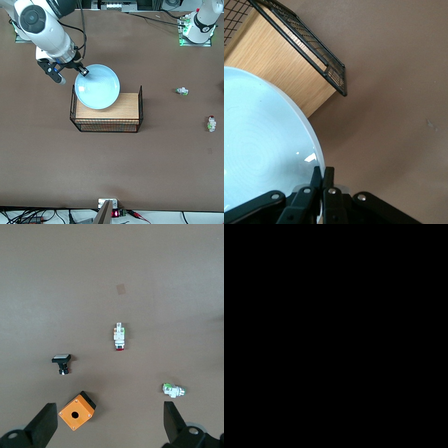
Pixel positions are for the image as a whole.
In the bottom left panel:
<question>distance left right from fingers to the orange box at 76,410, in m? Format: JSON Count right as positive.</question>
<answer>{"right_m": -0.125}</answer>
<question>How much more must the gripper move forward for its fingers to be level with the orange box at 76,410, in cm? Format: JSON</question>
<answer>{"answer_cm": 34.7}</answer>
